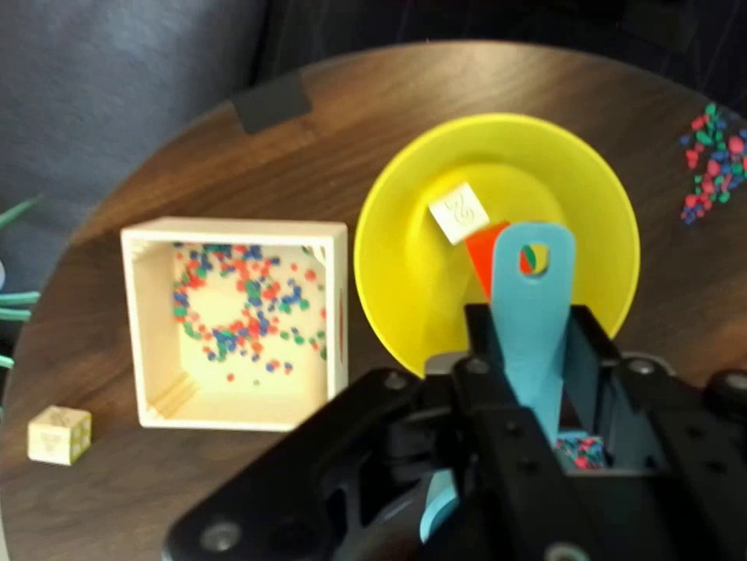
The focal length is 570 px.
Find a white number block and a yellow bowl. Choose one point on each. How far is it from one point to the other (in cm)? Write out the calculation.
White number block: at (59, 435), depth: about 42.6 cm
Yellow bowl: at (539, 178), depth: about 39.9 cm
Gap across the image: about 39.9 cm
Depth gap = 42.6 - 39.9 = 2.7 cm
Total distance = sqrt(gap across the image^2 + depth gap^2) = sqrt(39.9^2 + 2.7^2) = 40.0 cm
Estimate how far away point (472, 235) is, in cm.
41.2
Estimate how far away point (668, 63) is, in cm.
142.5
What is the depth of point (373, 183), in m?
0.408
